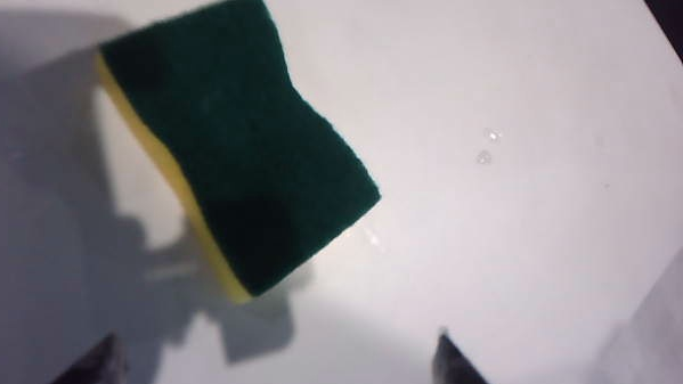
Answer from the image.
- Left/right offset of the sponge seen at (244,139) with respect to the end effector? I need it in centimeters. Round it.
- 2 centimetres to the left, roughly.
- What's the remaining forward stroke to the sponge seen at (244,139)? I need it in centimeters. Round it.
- About 11 centimetres along the axis.
